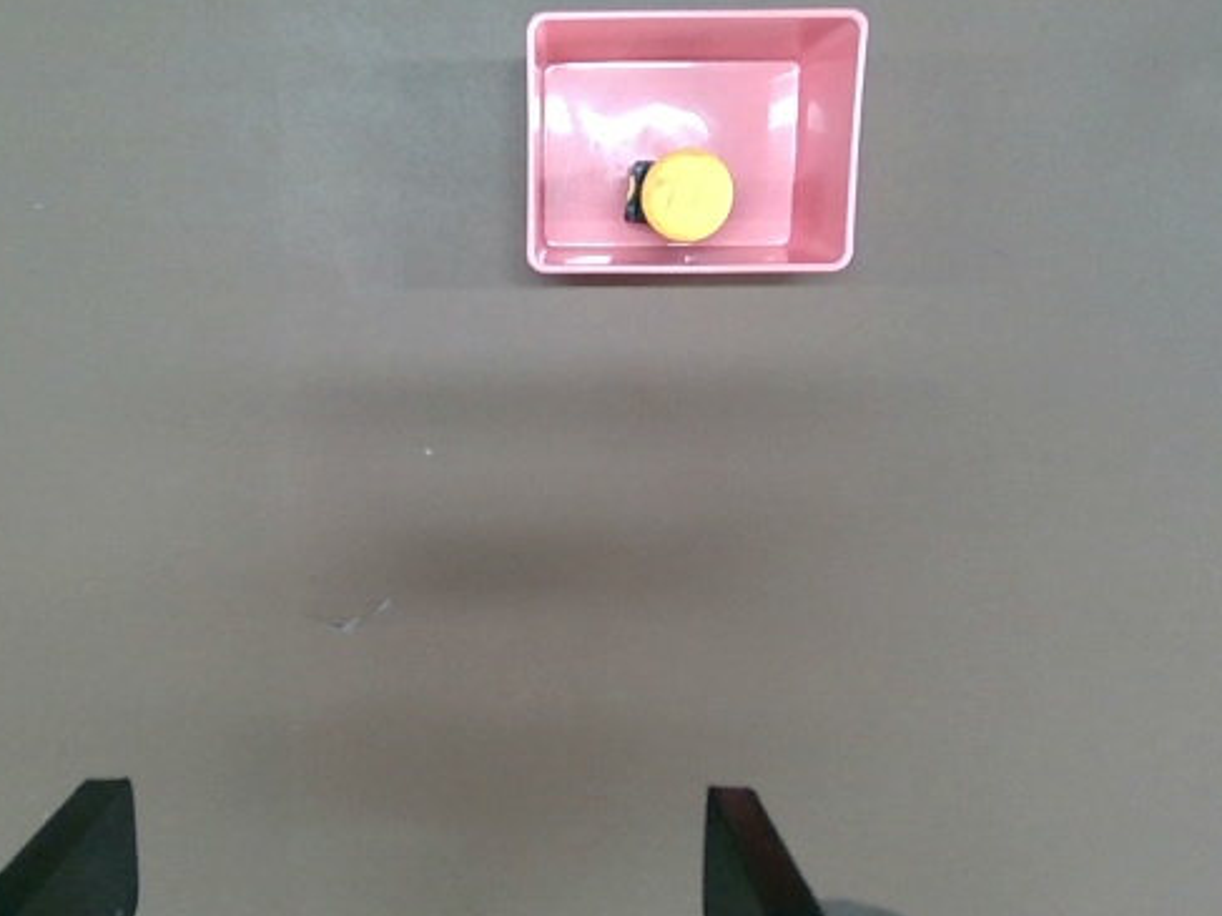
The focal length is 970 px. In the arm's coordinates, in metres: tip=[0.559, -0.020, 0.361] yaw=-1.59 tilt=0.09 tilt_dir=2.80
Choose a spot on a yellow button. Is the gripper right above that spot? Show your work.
Yellow button: at (691, 179)
Spot straight below the gripper: (485, 434)
Error right in the image ≈ 0.091 m
Error up in the image ≈ 0.125 m
Image right, in the arm's axes = (cos(yaw), sin(yaw)) = (cos(-1.59), sin(-1.59)) = (-0.019, -1.000)
Image up, in the arm's axes = (-sin(yaw), cos(yaw)) = (1.000, -0.019)
Move = error right · image right + error up · image up = 0.091 · (-0.019, -1.000) + 0.125 · (1.000, -0.019) = (0.123, -0.093) m
Target = tip + move = (0.559, -0.020) + (0.123, -0.093) = (0.682, -0.113) m
Length of the move = √(0.123² + (-0.093)²) = 0.154 m
Lined up (within 0.02 m)? 0.154 ≥ 0.02, so no
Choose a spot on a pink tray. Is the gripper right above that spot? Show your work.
Pink tray: at (756, 89)
Spot straight below the gripper: (485, 434)
Error right in the image ≈ 0.136 m
Error up in the image ≈ 0.174 m
Image right, in the arm's axes = (cos(yaw), sin(yaw)) = (cos(-1.59), sin(-1.59)) = (-0.019, -1.000)
Image up, in the arm's axes = (-sin(yaw), cos(yaw)) = (1.000, -0.019)
Move = error right · image right + error up · image up = 0.136 · (-0.019, -1.000) + 0.174 · (1.000, -0.019) = (0.171, -0.139) m
Target = tip + move = (0.559, -0.020) + (0.171, -0.139) = (0.730, -0.159) m
Length of the move = √(0.171² + (-0.139)²) = 0.220 m
Lined up (within 0.02 m)? 0.220 ≥ 0.02, so no
